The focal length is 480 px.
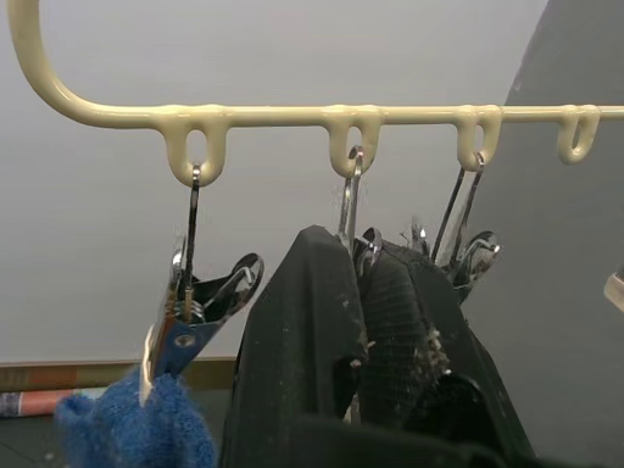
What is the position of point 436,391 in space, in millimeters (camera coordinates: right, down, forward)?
(17, 21, 63)

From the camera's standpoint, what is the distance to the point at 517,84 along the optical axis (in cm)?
91.4

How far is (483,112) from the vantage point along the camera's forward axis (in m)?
0.148

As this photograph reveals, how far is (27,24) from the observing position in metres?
0.101

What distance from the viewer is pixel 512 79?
90.5cm

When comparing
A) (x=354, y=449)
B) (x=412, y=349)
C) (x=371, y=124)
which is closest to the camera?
(x=354, y=449)

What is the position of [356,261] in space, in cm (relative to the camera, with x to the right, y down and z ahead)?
(0.9, 0.5, 9.2)

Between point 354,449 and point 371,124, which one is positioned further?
point 371,124

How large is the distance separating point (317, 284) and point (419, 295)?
0.016m

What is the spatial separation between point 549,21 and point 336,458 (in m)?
1.022

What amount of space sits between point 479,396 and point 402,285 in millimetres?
22

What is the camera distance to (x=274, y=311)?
0.233 feet

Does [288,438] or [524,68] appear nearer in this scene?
[288,438]

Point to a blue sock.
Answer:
(139, 450)

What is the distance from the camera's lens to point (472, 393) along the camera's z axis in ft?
0.204

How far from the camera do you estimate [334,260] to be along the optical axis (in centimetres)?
7.9

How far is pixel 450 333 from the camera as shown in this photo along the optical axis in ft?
0.224
